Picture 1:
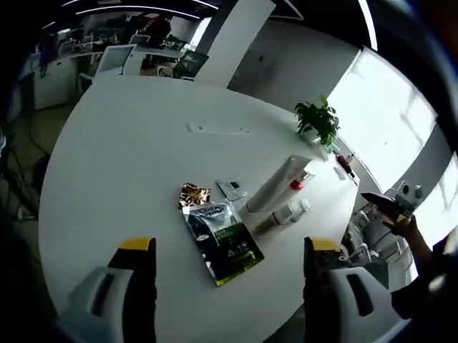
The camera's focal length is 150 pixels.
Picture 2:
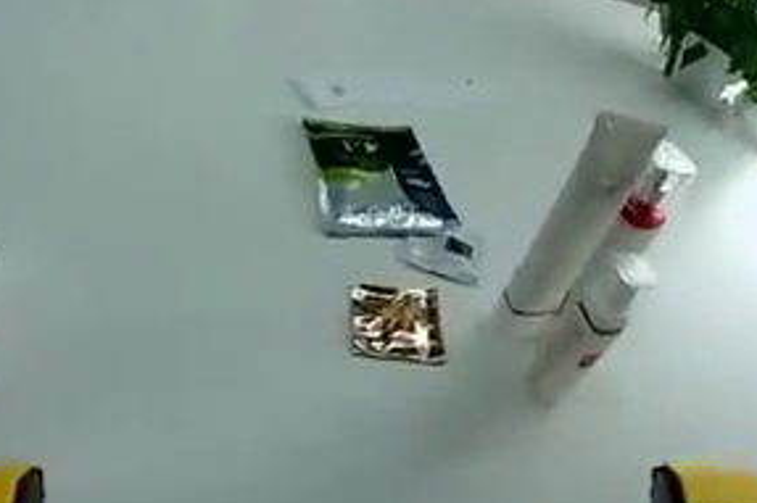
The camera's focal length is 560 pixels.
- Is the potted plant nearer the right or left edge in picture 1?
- right
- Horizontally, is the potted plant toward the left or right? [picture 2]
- right
